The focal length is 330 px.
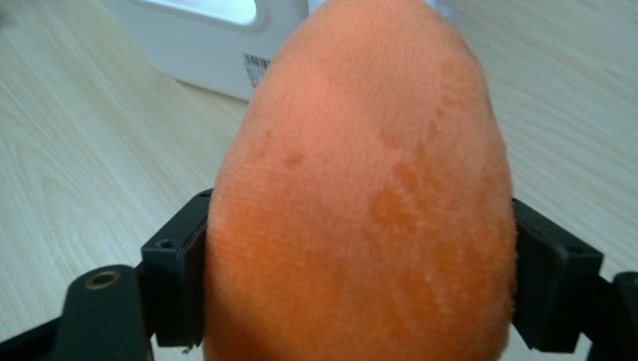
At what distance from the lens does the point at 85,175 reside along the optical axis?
23.3cm

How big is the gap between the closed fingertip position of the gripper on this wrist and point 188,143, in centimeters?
16.6

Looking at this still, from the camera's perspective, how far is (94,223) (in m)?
0.218

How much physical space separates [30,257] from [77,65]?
16.1cm

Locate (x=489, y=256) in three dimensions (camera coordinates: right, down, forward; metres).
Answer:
(0.033, 0.014, 0.062)

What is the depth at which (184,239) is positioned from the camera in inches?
2.64

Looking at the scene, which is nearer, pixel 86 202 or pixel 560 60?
pixel 86 202

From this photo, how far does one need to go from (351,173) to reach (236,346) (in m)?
0.041

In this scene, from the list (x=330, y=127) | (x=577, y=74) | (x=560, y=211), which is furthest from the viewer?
(x=577, y=74)

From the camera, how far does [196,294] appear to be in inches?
2.71

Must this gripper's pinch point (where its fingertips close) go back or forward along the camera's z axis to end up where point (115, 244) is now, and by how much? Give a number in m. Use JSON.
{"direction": "forward", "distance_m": 0.099}

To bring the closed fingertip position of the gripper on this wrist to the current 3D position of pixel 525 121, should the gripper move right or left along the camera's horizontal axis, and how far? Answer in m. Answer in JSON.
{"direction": "right", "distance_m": 0.140}

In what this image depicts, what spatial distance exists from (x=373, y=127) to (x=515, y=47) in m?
0.266

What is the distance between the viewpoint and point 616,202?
0.208 m

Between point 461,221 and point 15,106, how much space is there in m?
0.342

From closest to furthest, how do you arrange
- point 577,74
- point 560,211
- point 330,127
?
1. point 330,127
2. point 560,211
3. point 577,74

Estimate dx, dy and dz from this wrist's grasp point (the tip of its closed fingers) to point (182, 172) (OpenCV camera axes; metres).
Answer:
(-0.104, -0.012, 0.117)

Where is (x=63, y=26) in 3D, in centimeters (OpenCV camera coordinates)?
(-22.9, -13.9, 29.2)

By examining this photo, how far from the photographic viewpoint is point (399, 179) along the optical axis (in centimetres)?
5.7

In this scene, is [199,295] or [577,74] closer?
[199,295]

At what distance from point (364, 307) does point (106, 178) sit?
236 millimetres

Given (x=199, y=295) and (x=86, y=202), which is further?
(x=86, y=202)

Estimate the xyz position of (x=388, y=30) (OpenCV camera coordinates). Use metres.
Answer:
(0.015, -0.031, 0.068)

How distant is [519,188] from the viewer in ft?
0.704

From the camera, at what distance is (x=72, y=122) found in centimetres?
25.1

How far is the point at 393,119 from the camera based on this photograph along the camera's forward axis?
0.060m

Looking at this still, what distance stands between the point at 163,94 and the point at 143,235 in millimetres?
113
